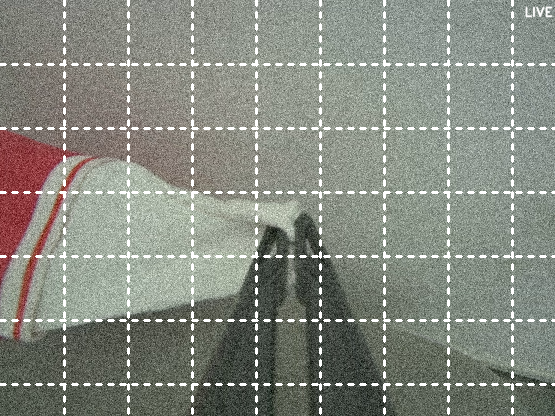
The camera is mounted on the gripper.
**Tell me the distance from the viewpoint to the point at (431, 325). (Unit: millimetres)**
approximately 513 mm

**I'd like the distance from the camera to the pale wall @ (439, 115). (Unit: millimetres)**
approximately 259 mm

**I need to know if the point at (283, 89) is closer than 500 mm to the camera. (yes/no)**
yes

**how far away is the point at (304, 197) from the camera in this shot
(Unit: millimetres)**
approximately 357 mm

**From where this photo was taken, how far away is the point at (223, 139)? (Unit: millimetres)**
approximately 319 mm

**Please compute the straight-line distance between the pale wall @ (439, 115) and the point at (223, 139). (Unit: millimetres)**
approximately 223 mm

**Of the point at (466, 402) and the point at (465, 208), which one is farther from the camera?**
the point at (465, 208)

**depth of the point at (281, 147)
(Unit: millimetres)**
approximately 312 mm

